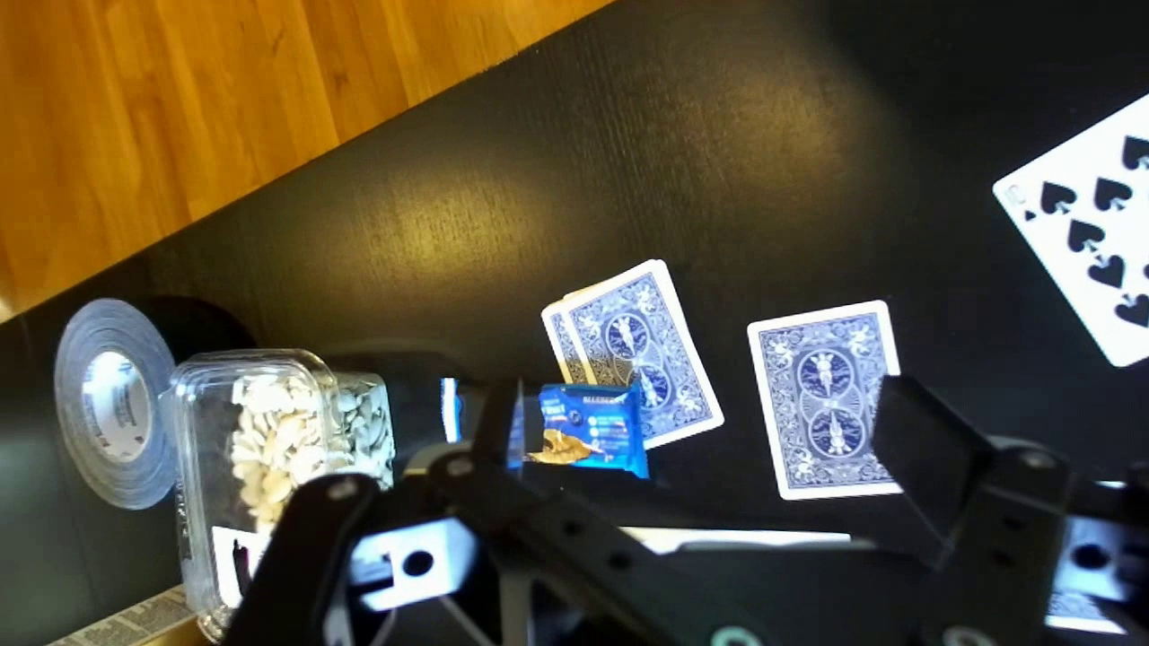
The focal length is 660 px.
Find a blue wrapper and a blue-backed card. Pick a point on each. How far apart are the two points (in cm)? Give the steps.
Blue wrapper: pixel (592, 429), depth ≈ 35.7 cm
Blue-backed card: pixel (823, 353), depth ≈ 31.8 cm
Gap in the image plane ≈ 11.9 cm
Depth gap = 35.7 − 31.8 = 3.9 cm
Straight-line distance = √(gap in the image plane² + depth gap²) = √(11.9² + 3.9²) = 12.5 cm
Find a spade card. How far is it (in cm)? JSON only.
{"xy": [1074, 196], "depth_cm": 27.0}
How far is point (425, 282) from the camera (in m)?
0.419
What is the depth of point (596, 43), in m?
0.356
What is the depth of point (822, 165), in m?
0.311
